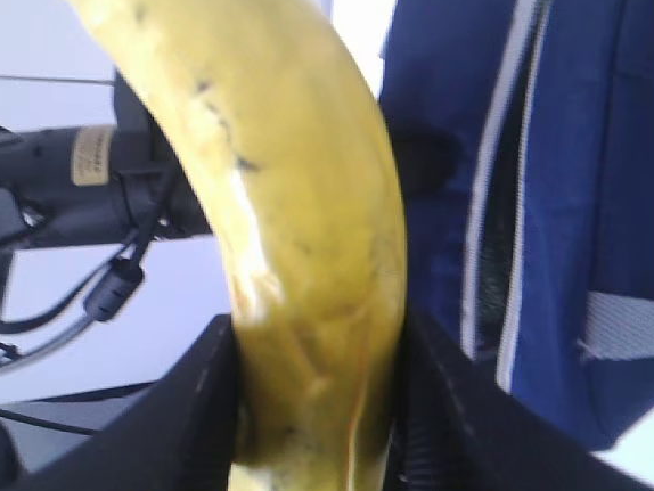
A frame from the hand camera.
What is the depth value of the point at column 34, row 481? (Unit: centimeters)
Approximately 6.5 centimeters.

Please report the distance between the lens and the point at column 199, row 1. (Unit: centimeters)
Approximately 8.5 centimeters.

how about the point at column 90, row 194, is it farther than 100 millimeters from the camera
Yep.

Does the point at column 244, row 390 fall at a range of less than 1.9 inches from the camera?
Nope.

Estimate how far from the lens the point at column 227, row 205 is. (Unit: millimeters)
Approximately 92 millimeters.

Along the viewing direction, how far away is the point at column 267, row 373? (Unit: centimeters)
Approximately 9.9 centimeters.

